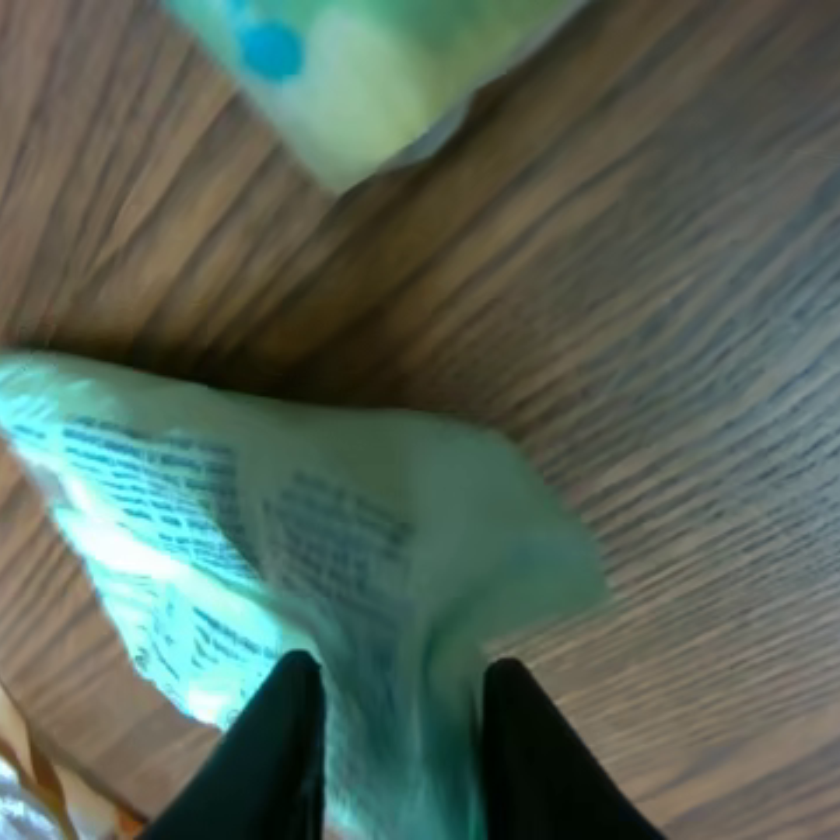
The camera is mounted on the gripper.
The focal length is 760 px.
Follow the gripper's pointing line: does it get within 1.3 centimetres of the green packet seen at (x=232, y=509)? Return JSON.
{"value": false}
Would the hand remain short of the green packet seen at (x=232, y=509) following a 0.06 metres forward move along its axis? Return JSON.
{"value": false}
